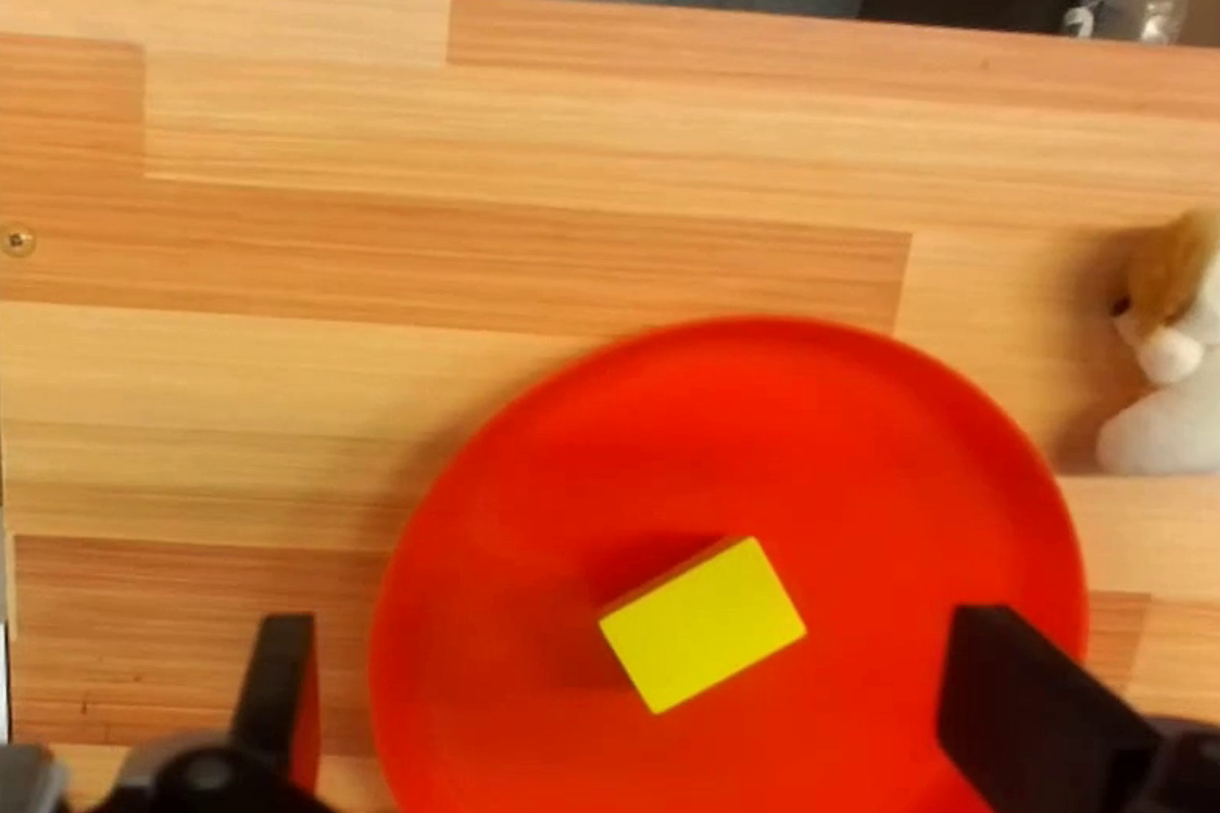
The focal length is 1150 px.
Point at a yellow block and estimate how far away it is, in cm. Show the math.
Position in the image: (702, 627)
Edges: (623, 669), (782, 581)
Size in the image = √((782 - 623)² + (669 - 581)²) = 182 px
Physical size ≈ 4.6 cm
Depth = focal length × physical size / size in the image = 1150 × 4.6 / 182 = 29.1 cm
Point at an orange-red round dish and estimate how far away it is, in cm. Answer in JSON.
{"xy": [850, 443], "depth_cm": 30.1}
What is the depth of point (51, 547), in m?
0.306
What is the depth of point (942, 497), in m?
0.304
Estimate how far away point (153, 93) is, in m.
0.272
